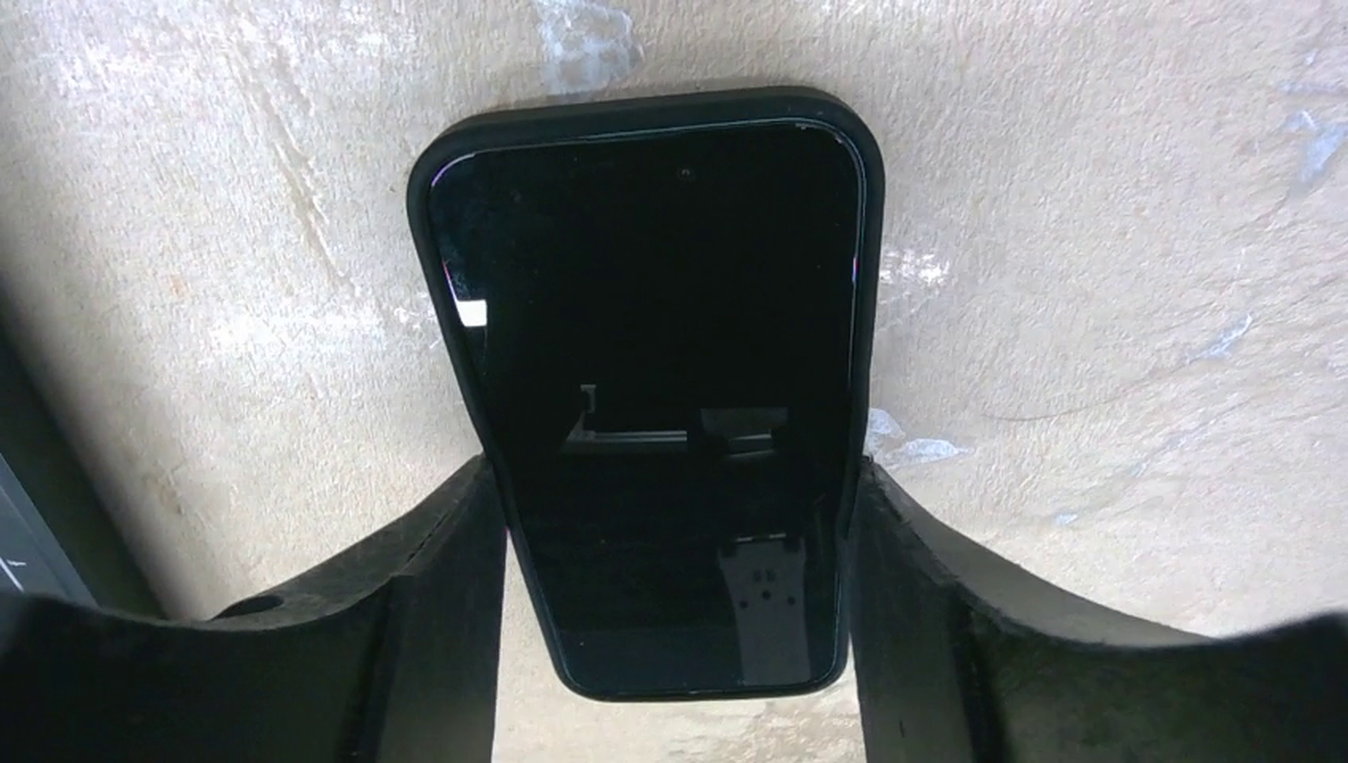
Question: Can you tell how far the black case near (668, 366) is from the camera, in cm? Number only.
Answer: 12.7

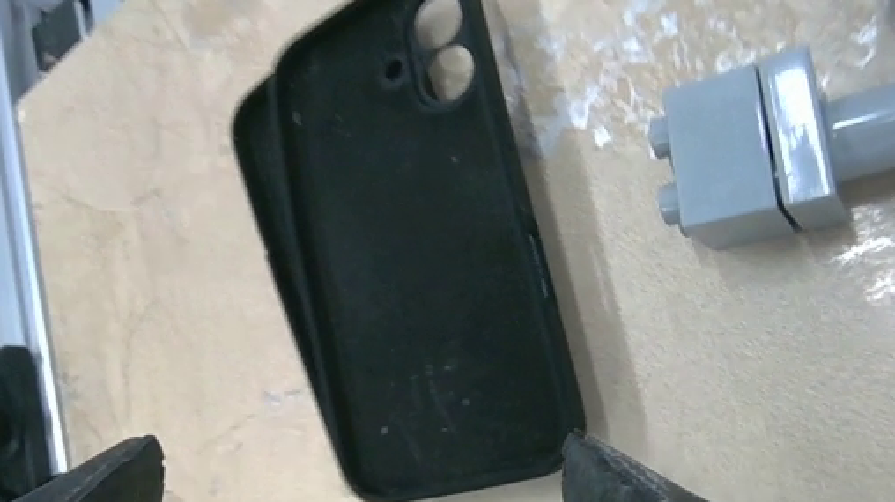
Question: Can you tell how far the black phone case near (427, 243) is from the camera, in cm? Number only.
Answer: 23.2

